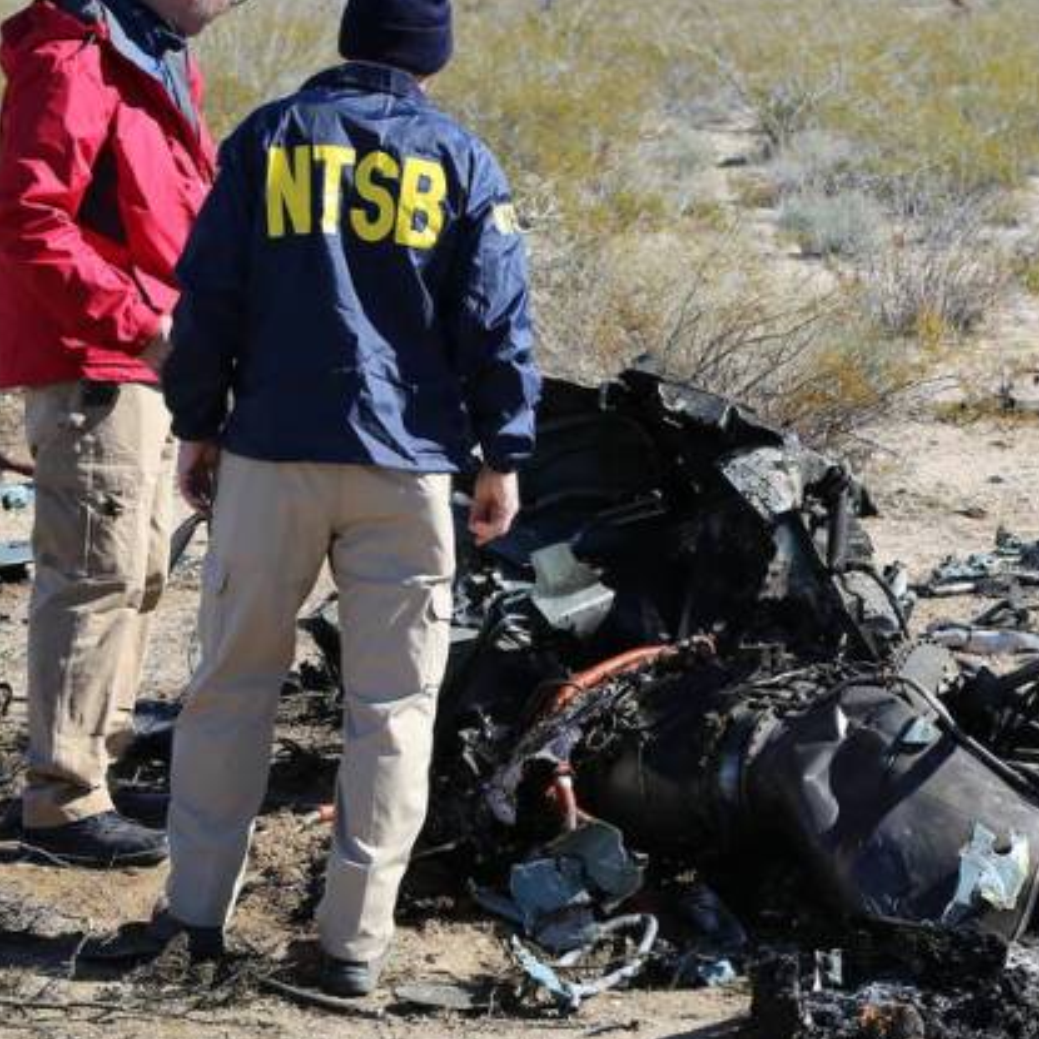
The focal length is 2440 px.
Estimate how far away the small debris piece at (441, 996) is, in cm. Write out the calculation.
Edge pixels: (390, 999), (481, 1000)
True span ≈ 19.3 cm
Span in the image = √((481 − 390)² + (1000 − 999)²) = 91 px
Depth = focal length × true span ÷ span in the image = 2440 × 19.3 ÷ 91 = 517.5 cm
